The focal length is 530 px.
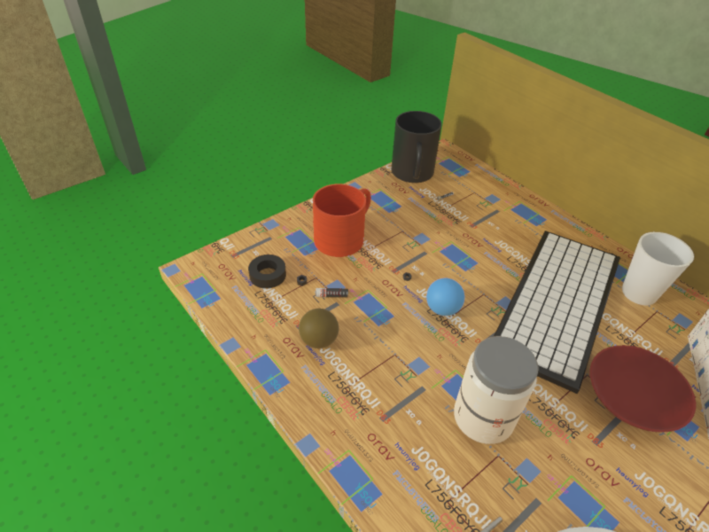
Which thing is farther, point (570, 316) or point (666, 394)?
point (570, 316)

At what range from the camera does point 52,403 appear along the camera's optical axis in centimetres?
163.3

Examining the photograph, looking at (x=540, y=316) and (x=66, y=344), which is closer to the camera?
(x=540, y=316)

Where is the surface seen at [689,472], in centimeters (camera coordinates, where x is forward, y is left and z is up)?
(64.4, -40.7, -25.0)

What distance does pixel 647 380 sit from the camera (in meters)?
0.729

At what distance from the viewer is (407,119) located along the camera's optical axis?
1039mm

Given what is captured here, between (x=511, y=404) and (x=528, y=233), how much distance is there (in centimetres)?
44.0

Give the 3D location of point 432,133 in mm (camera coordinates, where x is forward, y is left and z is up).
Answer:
(978, -145, 245)

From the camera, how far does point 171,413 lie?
5.322ft

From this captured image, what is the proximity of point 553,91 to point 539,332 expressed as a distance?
0.429 metres

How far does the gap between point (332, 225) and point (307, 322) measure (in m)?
0.187

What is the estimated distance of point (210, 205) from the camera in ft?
7.691

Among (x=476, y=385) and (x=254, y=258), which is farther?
(x=254, y=258)

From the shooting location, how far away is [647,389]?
2.364 feet

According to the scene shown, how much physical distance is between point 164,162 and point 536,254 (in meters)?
2.130

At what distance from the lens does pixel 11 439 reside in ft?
5.078

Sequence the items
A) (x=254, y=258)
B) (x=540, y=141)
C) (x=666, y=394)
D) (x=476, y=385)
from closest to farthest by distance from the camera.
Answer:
(x=476, y=385) → (x=666, y=394) → (x=254, y=258) → (x=540, y=141)

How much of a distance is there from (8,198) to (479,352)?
243.7 centimetres

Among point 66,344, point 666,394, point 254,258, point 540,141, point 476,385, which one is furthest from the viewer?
point 66,344

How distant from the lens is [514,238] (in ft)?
3.080

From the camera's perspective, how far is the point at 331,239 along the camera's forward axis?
867 mm

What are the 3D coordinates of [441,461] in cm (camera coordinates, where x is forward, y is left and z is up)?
(64.4, -10.6, -23.7)

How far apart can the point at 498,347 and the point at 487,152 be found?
0.590m
